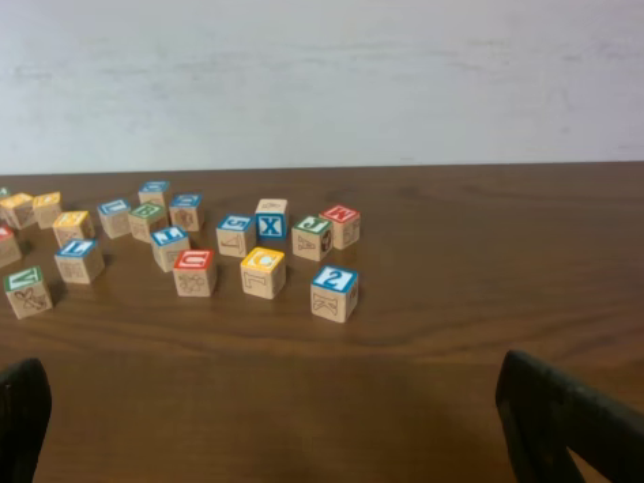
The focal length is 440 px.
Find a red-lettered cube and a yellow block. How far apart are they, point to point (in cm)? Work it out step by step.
Red-lettered cube: pixel (195, 274), depth ≈ 37.6 cm
Yellow block: pixel (262, 260), depth ≈ 37.4 cm
Offset in the image plane ≈ 5.8 cm
Depth offset = 37.6 - 37.4 = 0.2 cm
Total distance = √(offset in the image plane² + depth offset²) = √(5.8² + 0.2²) = 5.8 cm
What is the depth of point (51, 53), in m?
0.576
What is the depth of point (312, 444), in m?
0.262
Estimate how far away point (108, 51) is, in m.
0.567
